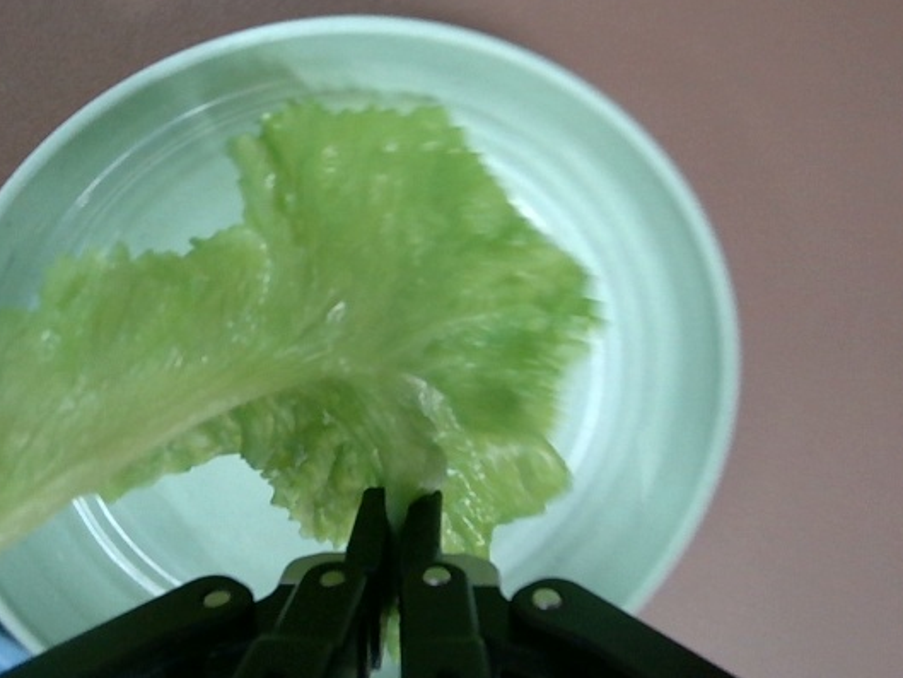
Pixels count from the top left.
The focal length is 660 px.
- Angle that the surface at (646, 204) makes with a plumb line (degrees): 37°
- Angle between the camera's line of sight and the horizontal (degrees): 67°
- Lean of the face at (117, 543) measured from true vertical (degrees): 65°
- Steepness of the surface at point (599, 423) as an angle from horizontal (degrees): 6°
